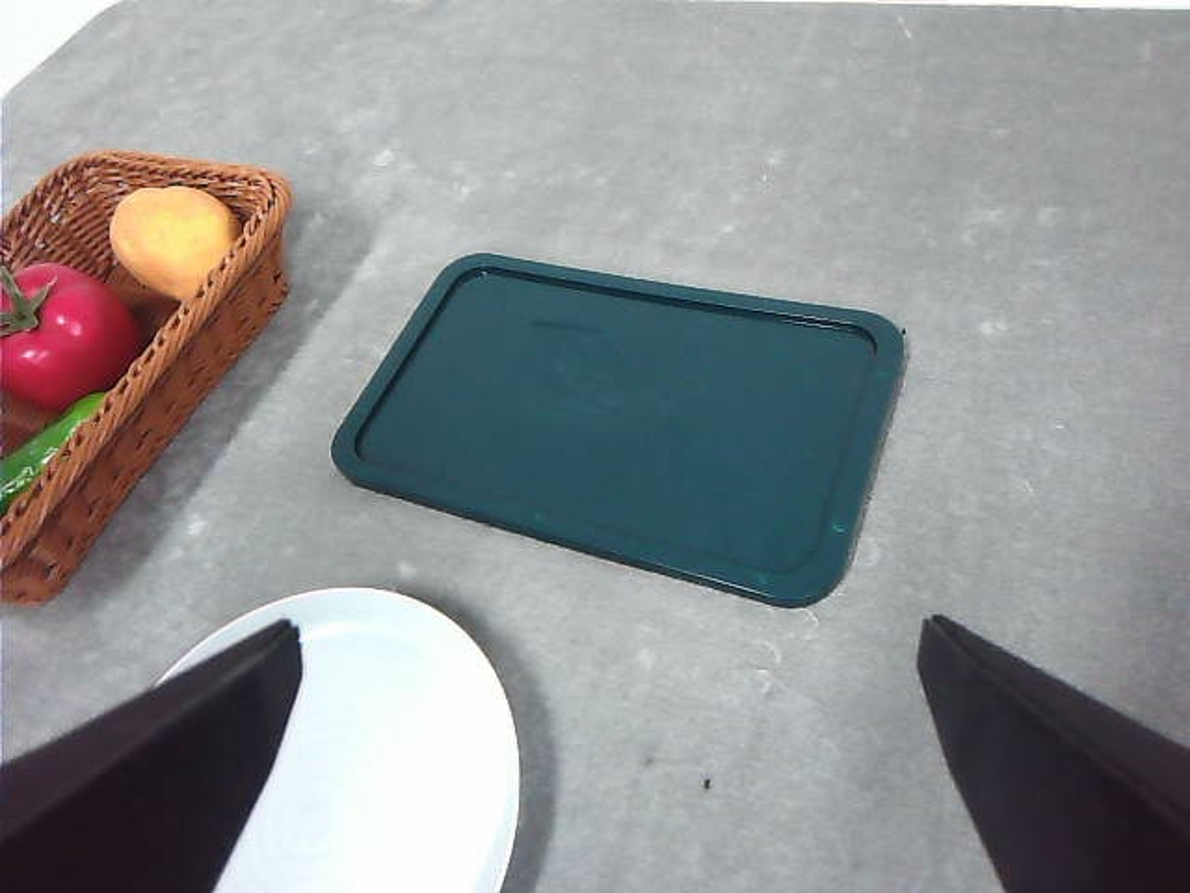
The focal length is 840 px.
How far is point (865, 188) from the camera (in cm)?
49.0
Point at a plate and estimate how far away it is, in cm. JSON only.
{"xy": [391, 791], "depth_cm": 34.1}
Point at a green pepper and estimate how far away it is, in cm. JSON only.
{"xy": [23, 466], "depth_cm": 43.1}
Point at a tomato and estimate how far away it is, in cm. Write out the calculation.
Position in the image: (71, 339)
Edges: (72, 268), (72, 402)
Apparent size = 402 - 268 = 134 px
Physical size ≈ 7.7 cm
Depth = focal length · physical size / apparent size = 840 · 7.7 / 134 = 48.3 cm
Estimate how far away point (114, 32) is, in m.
0.800
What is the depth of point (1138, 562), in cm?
34.0
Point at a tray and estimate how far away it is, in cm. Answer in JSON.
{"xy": [672, 428], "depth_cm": 41.5}
